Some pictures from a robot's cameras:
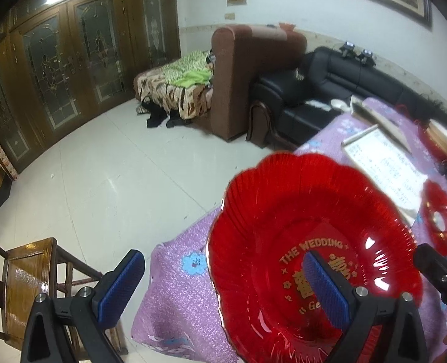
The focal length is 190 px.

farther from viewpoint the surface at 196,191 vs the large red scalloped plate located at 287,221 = The surface at 196,191.
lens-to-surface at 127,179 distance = 1274 millimetres.
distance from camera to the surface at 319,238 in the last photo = 153 millimetres.
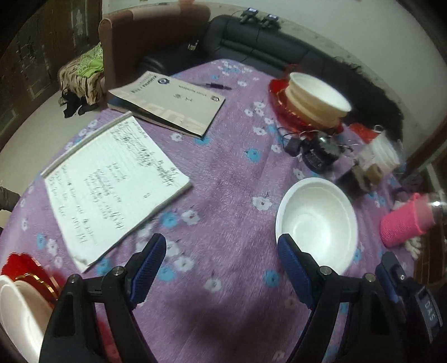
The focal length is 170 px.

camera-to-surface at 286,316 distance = 159 millimetres.
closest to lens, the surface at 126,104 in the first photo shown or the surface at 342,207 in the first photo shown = The surface at 342,207 in the first photo shown.
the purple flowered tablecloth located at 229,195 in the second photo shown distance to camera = 223 millimetres.
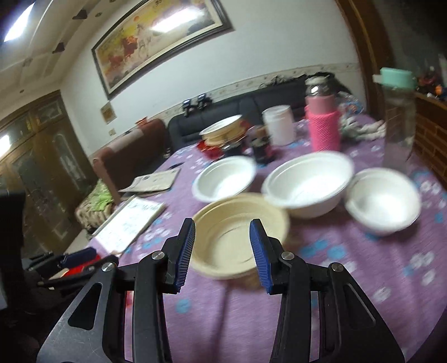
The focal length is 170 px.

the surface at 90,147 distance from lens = 2538 millimetres.
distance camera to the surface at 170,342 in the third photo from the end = 180 millimetres.
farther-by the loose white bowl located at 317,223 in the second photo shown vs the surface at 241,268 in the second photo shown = 32 millimetres.
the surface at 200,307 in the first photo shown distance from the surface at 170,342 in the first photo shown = 151 millimetres.
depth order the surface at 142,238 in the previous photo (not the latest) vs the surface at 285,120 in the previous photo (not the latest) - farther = The surface at 285,120 in the previous photo (not the latest).
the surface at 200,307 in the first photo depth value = 117 millimetres.
